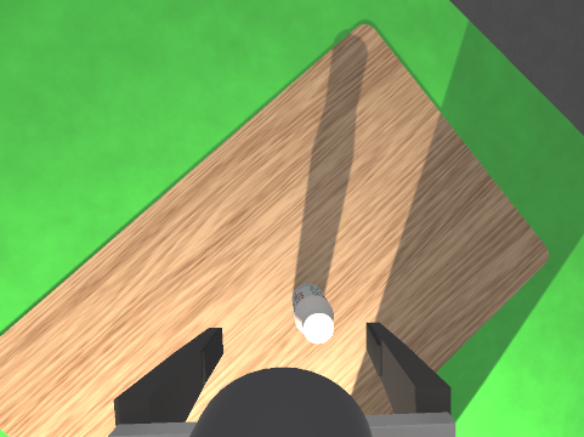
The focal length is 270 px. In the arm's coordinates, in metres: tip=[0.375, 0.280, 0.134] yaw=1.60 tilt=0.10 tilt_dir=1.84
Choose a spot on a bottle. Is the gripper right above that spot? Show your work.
Bottle: at (312, 313)
Going straight down, the gripper lands at: (286, 277)
Error right in the image: about 0.023 m
Error up in the image: about -0.017 m
Image right, in the arm's axes = (cos(yaw), sin(yaw)) = (cos(1.60), sin(1.60)) = (-0.029, 1.000)
Image up, in the arm's axes = (-sin(yaw), cos(yaw)) = (-1.000, -0.029)
Move = error right * image right + error up * image up = 0.023 * (-0.029, 1.000) + (-0.017) * (-1.000, -0.029) = (0.016, 0.023) m
Goal = tip + move = (0.375, 0.280) + (0.016, 0.023) = (0.391, 0.303) m
Distance to move = sqrt(0.016^2 + 0.023^2) = 0.028 m
Lined up (within 0.02 m)? 0.028 >= 0.02, so no
